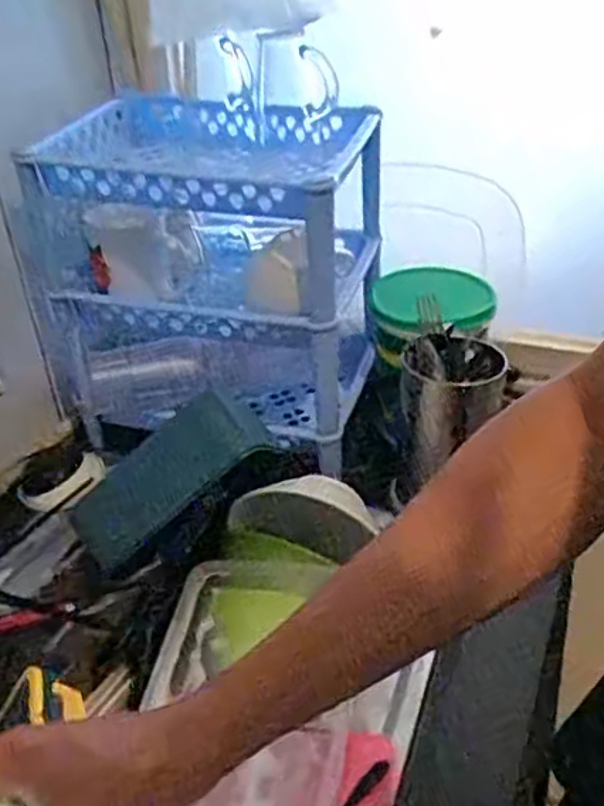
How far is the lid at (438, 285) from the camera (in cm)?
81.2
